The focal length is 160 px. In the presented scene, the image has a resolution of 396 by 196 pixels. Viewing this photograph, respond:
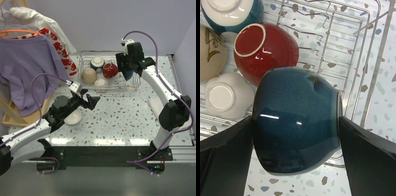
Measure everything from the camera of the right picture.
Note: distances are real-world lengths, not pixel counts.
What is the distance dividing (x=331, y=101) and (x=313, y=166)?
0.056 meters

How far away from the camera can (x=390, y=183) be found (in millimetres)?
64

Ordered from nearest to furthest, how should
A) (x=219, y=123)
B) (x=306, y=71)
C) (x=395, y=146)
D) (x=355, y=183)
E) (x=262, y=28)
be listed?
(x=395, y=146)
(x=355, y=183)
(x=306, y=71)
(x=262, y=28)
(x=219, y=123)

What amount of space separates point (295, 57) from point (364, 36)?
19.7 centimetres

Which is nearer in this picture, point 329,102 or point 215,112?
point 329,102

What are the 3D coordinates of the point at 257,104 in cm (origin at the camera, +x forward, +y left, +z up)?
(13.3, 3.3, -0.5)

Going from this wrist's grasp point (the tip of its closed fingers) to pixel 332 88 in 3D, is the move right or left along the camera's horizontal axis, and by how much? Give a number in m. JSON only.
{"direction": "right", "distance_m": 0.033}

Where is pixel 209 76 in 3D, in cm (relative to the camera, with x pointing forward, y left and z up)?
(31.3, 17.3, 4.3)

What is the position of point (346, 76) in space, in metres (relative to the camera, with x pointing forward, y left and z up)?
(0.365, -0.110, 0.050)

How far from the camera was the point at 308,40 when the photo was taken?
0.363 metres

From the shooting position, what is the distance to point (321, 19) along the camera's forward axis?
0.365m

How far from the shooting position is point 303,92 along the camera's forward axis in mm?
131

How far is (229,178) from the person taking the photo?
90 millimetres

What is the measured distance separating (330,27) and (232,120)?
0.995 ft

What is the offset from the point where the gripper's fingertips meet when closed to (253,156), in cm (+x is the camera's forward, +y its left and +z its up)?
(20.8, 9.9, -11.1)

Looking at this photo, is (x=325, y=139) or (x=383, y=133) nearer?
(x=325, y=139)

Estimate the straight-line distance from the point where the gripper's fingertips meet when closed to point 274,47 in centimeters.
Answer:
14.0

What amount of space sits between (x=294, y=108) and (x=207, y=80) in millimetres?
272

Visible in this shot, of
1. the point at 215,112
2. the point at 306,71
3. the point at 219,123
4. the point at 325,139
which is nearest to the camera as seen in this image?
the point at 325,139

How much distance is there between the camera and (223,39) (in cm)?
33.7

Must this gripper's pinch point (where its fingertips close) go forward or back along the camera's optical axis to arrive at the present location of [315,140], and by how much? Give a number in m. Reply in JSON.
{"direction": "back", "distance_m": 0.025}

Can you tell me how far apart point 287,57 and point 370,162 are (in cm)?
21.3

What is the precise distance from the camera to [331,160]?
0.363 m

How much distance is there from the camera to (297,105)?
126 millimetres

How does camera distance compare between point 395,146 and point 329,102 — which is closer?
point 395,146

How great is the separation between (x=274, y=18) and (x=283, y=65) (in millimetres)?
163

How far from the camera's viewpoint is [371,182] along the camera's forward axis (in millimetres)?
78
